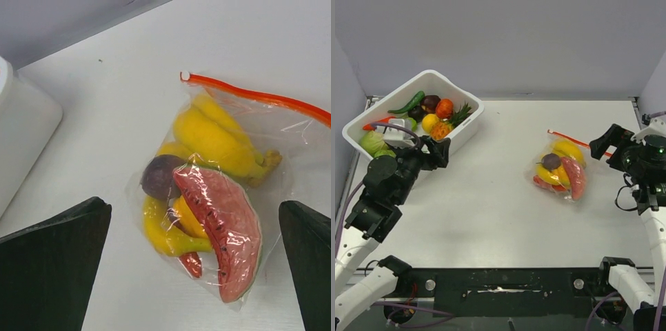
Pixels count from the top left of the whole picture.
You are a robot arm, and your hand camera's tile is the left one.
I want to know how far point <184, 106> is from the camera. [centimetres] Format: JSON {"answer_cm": 48}
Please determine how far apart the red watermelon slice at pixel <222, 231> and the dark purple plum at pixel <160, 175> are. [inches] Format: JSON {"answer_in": 4}
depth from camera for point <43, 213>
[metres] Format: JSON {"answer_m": 0.58}
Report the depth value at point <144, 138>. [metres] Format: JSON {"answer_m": 0.50}
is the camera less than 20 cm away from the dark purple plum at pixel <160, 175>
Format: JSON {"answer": false}
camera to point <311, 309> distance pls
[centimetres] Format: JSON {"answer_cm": 10}
